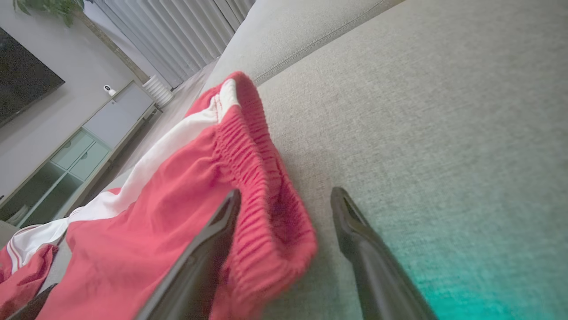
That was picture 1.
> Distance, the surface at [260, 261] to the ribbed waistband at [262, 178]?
about 0.03 m
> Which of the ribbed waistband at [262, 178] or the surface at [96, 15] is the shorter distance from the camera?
the ribbed waistband at [262, 178]
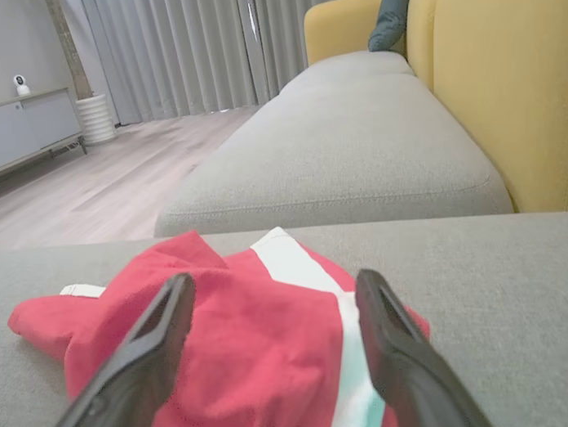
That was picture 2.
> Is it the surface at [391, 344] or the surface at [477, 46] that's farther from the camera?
the surface at [477, 46]
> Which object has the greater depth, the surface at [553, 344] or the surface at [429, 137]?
the surface at [429, 137]
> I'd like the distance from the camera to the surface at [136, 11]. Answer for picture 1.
about 2.98 m
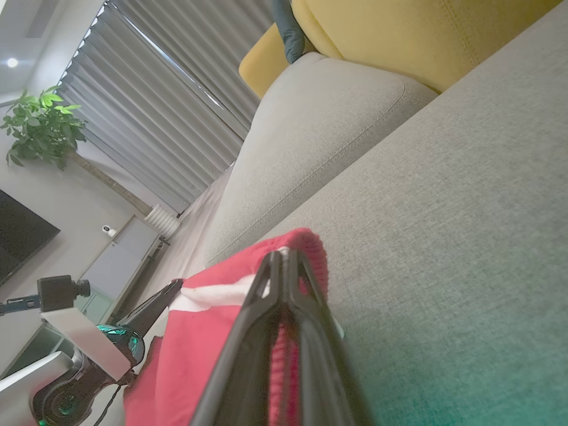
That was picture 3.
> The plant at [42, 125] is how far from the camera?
about 2.81 m
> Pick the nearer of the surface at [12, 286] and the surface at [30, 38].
the surface at [12, 286]
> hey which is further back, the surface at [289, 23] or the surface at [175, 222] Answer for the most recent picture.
the surface at [175, 222]
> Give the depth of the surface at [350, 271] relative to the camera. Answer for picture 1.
about 0.08 m
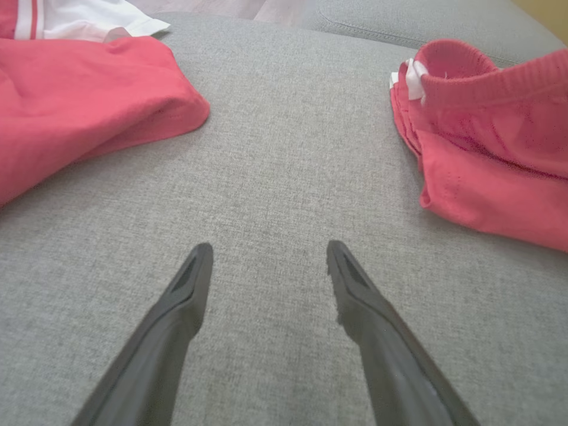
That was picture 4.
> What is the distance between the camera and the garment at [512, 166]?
about 0.15 m
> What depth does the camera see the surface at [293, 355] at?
about 0.11 m
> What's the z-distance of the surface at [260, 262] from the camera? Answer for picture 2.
about 0.33 m
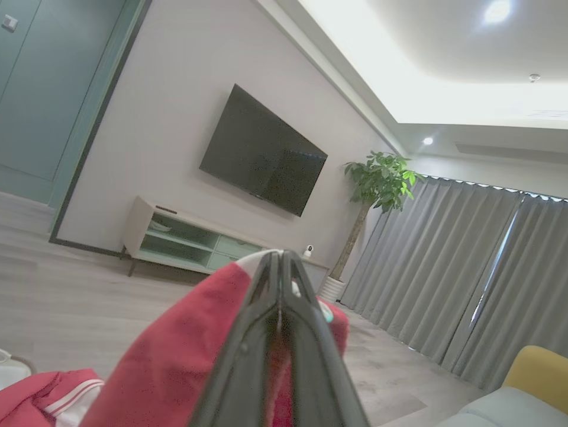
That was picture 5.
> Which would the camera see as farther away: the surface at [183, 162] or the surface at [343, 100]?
the surface at [343, 100]
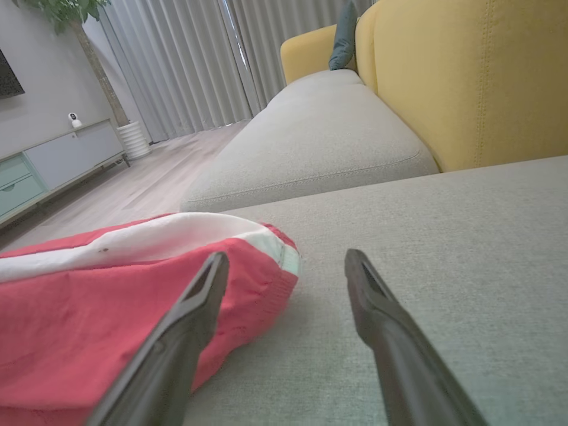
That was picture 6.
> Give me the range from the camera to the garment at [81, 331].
about 0.18 m
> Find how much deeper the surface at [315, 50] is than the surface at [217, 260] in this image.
about 2.36 m
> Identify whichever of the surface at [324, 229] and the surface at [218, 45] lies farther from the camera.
the surface at [218, 45]
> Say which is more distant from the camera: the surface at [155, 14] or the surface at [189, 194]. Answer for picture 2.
the surface at [155, 14]
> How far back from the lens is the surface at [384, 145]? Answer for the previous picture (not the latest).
about 3.79 m
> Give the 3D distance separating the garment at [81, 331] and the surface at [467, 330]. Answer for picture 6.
about 0.23 m
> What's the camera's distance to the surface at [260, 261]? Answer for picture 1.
about 0.07 m
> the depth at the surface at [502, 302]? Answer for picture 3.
about 0.11 m
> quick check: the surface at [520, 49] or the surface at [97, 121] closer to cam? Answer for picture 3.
the surface at [520, 49]
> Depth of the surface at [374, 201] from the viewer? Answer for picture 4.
about 0.16 m
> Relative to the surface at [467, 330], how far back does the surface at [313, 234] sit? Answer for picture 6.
about 0.13 m
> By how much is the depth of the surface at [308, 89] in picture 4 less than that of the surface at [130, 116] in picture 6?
3.43 m
